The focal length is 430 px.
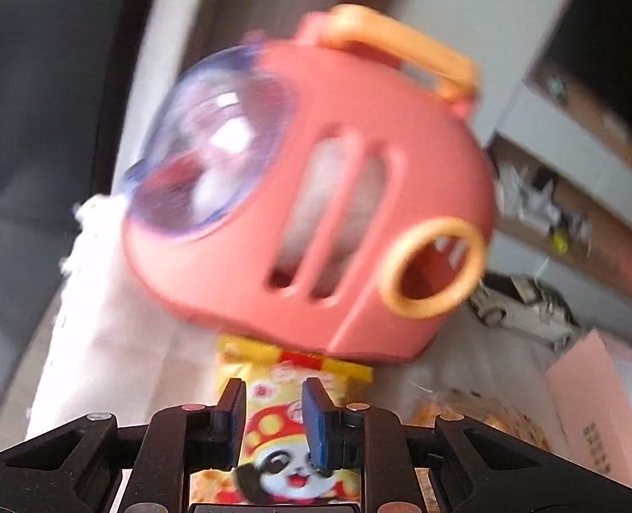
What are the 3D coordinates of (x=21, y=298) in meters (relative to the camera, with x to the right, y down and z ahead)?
(-0.649, 0.085, 0.792)

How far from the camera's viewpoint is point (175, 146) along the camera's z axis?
0.194 m

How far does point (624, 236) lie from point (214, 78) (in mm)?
2511

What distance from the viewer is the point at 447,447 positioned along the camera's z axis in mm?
81

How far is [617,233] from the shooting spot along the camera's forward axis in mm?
1951

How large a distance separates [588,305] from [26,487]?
237.1cm

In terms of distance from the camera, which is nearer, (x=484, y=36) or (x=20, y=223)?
(x=20, y=223)

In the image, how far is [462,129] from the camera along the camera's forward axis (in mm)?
221

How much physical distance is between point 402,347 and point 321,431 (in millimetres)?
163

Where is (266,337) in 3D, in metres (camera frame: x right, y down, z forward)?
(-0.028, 0.046, 0.242)

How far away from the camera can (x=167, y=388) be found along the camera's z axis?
201mm

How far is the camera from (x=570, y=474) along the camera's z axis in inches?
2.51

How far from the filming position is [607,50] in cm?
123.9

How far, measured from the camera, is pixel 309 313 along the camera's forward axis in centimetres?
23.4

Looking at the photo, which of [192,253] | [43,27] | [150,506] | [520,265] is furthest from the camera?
[520,265]

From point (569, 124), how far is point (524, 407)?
1.406 metres

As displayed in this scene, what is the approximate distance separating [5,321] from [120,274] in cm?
74.0

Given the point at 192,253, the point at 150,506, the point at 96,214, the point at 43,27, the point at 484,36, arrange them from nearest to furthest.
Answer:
the point at 150,506 → the point at 192,253 → the point at 96,214 → the point at 43,27 → the point at 484,36

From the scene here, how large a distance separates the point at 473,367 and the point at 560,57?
4.878 ft

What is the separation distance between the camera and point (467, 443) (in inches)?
3.16

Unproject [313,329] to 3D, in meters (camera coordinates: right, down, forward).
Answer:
(-0.001, 0.041, 0.242)

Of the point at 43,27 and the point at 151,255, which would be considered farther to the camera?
the point at 43,27

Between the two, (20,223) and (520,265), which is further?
(520,265)
